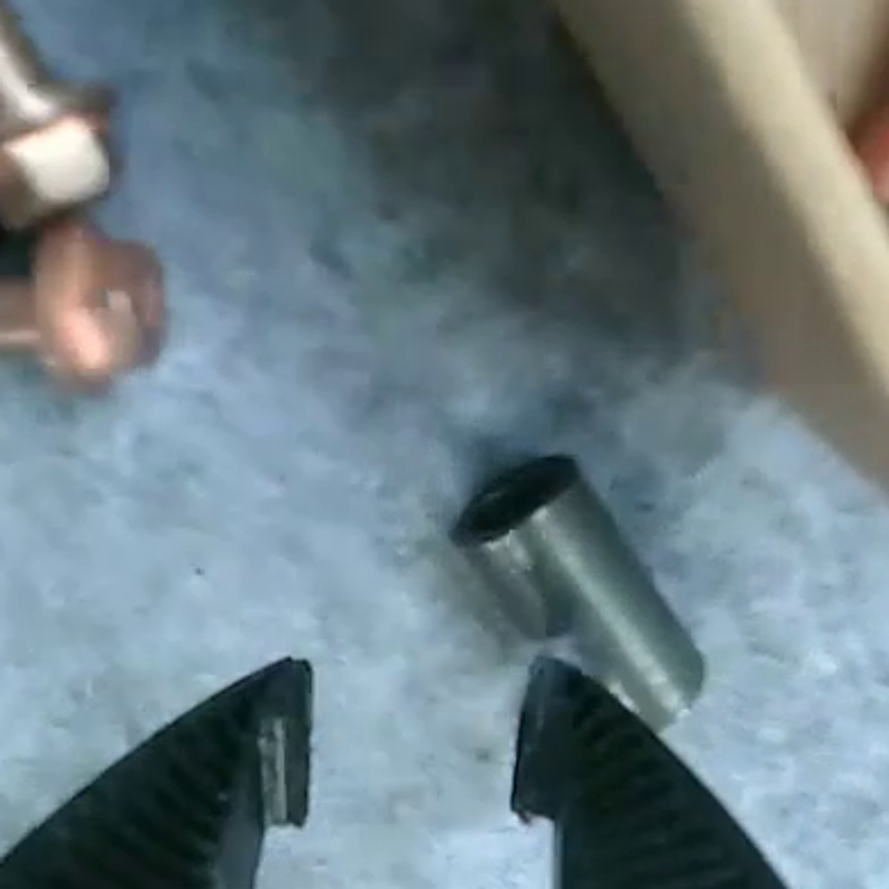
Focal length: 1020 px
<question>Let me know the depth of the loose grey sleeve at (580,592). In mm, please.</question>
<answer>around 123 millimeters</answer>
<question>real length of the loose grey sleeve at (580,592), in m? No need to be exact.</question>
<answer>around 0.04 meters</answer>
